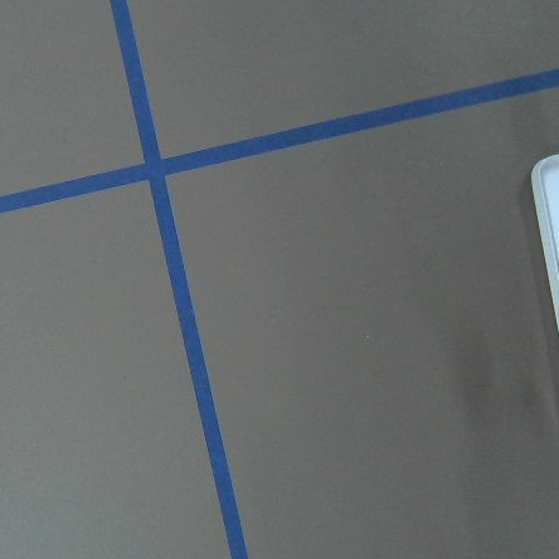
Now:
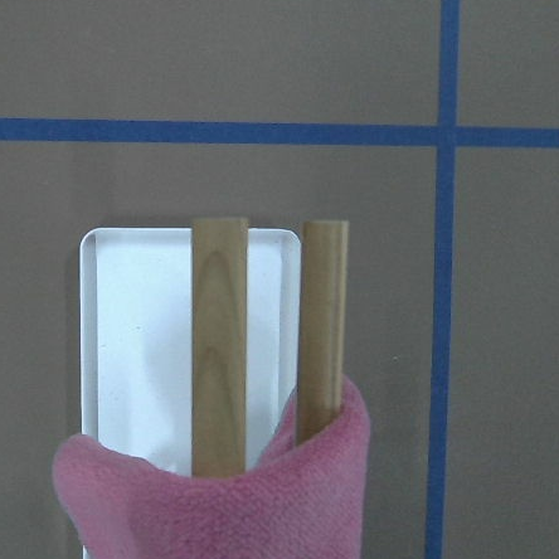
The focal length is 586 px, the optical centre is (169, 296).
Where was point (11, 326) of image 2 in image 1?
[486, 250]
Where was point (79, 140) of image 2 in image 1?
[510, 96]
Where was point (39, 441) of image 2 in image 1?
[526, 337]
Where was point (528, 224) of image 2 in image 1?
out of view
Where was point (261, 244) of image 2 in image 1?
out of view
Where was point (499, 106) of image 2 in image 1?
out of view
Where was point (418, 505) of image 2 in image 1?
out of view
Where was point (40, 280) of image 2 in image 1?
[502, 209]
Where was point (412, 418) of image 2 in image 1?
out of view
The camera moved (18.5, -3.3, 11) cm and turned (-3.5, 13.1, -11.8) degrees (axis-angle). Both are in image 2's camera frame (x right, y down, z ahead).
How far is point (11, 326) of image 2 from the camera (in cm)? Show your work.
Match in image 1: (486, 250)
Lens distortion: small
Without the rotation = (486, 250) rotated by (3.5, -13.1, 11.8) degrees = (337, 267)
Disparity in x = 337 - 11 = 326 px
Pixels from centre = 337 - 169 = 168 px
Depth = (focal length * move right - pixels from centre * move ahead) / disparity = (586 * 18.5 - 168 * 11) / 326 = (10841 - 1848) / 326 = 8993 / 326 = 27.6 cm
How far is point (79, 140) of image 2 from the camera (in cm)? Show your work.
Match in image 1: (510, 96)
Lens distortion: small
Without the rotation = (510, 96) rotated by (3.5, -13.1, 11.8) degrees = (387, 134)
Disparity in x = 387 - 79 = 308 px
Pixels from centre = 387 - 169 = 218 px
Depth = (focal length * move right - pixels from centre * move ahead) / disparity = (586 * 18.5 - 218 * 11) / 308 = (10841 - 2398) / 308 = 8443 / 308 = 27.4 cm
